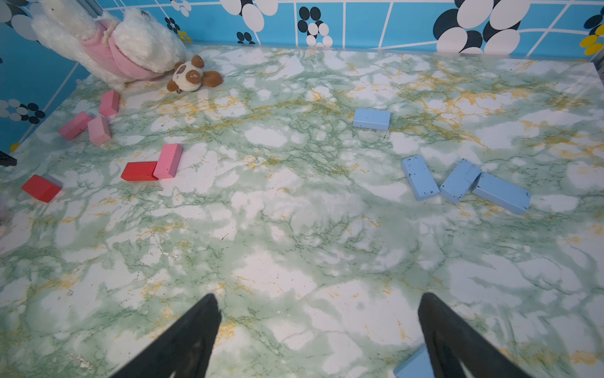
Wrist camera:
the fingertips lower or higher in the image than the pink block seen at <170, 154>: lower
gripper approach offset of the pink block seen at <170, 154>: 11.5 in
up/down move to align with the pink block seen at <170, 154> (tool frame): down by 1.3 in
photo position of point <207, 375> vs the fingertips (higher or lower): lower
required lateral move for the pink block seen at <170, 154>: left
